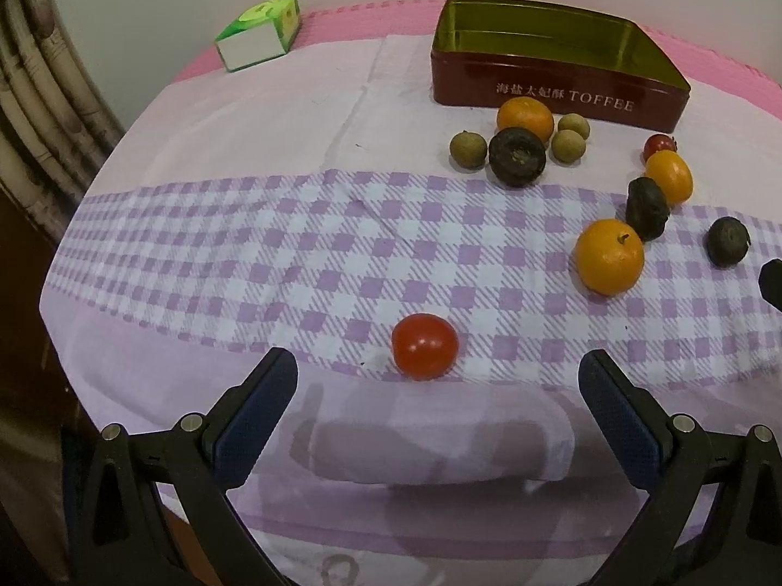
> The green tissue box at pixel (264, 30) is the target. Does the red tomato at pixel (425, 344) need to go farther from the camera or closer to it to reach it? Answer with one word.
Farther.
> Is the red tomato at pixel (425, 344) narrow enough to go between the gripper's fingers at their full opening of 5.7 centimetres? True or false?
True.
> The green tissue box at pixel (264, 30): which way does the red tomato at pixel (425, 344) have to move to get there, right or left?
Left.
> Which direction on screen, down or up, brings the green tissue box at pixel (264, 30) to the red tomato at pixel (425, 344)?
Down.
